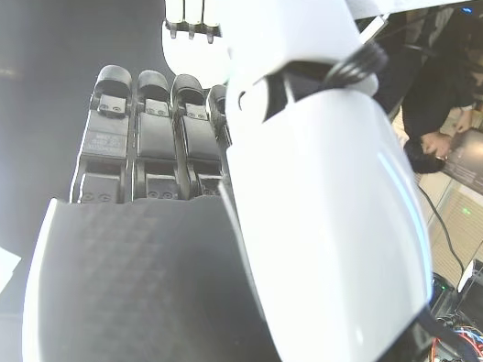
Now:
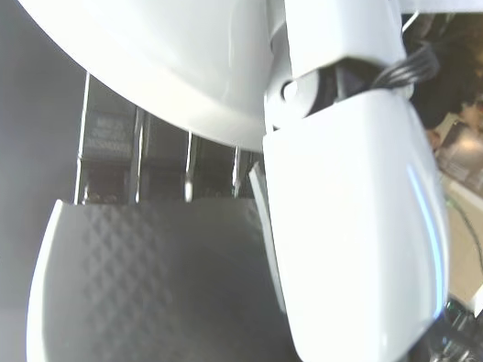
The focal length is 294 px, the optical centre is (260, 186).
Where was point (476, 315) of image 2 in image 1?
[459, 291]
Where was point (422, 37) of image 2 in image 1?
[414, 42]
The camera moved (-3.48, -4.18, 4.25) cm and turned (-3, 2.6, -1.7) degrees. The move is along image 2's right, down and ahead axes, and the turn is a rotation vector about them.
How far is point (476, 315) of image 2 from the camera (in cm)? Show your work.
Match in image 1: (459, 291)
Lens distortion: too large to triangulate
Estimated depth: about 39.7 cm
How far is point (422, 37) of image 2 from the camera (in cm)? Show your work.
Match in image 1: (414, 42)
Lens distortion: too large to triangulate
Estimated depth: about 89.4 cm
